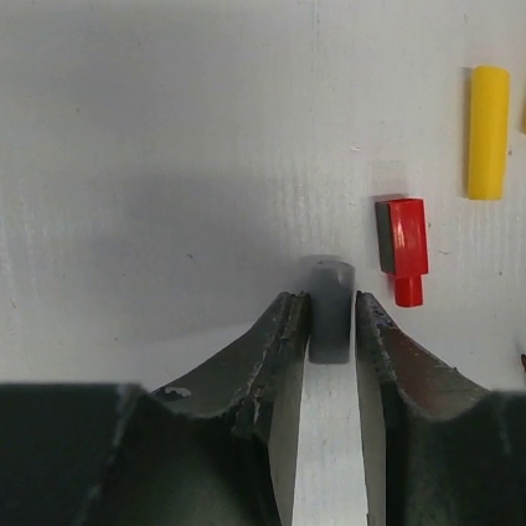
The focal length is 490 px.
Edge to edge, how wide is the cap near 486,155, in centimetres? Roughly 1.2 centimetres.
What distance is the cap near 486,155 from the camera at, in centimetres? Somewhere near 15.5 centimetres.
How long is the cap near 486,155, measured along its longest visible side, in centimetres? I make the cap near 486,155 about 4.1 centimetres.
